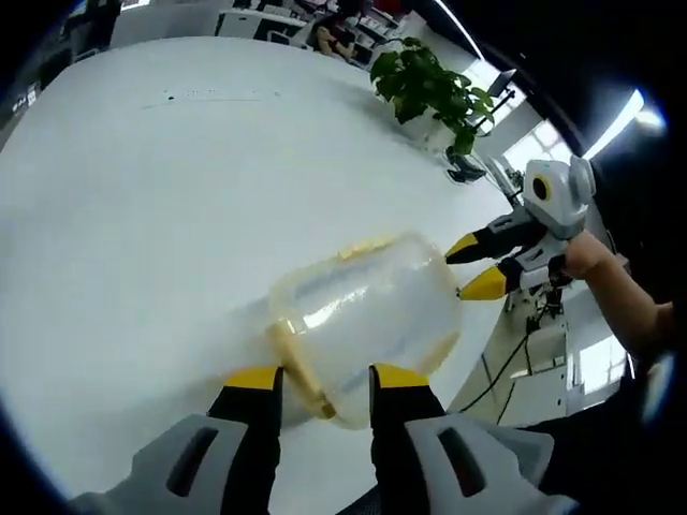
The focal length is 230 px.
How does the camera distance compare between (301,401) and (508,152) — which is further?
(508,152)

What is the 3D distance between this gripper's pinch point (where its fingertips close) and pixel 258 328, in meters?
0.08

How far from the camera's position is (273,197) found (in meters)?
0.23

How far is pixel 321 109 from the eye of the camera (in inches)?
15.29

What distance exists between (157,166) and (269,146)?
5.91 inches

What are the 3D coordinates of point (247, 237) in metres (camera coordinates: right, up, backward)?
(-0.082, 0.020, -0.200)

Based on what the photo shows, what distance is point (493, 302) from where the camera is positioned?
1.354 ft

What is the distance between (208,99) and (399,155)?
0.40m

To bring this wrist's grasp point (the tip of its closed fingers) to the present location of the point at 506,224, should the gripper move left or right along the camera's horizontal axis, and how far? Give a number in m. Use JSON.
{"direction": "right", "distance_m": 0.198}

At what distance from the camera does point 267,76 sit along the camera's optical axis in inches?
14.57

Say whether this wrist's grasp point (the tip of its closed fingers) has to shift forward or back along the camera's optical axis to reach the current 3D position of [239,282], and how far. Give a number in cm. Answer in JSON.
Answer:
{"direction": "forward", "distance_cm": 5.5}

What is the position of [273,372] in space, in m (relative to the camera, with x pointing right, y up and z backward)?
(-0.030, -0.055, -0.097)

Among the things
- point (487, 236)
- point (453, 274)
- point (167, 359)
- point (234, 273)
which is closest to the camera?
point (167, 359)

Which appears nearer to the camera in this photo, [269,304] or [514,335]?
[269,304]

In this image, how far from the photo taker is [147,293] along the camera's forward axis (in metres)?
0.13

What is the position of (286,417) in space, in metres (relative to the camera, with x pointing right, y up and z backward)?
(-0.040, -0.126, -0.146)

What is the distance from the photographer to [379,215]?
0.31 m

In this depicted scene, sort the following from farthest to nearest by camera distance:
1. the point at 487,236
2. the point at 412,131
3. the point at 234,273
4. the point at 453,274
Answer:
the point at 412,131, the point at 453,274, the point at 487,236, the point at 234,273

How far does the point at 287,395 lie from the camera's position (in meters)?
0.16

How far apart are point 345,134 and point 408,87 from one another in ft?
0.84

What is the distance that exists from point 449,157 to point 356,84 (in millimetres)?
418

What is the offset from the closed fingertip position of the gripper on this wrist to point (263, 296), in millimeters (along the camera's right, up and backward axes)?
(-59, 19, -60)

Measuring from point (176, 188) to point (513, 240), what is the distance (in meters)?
0.37

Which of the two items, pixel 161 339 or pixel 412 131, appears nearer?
pixel 161 339

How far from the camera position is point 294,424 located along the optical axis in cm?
14.6

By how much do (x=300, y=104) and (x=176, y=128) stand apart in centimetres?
24.3

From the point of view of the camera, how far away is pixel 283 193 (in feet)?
0.80
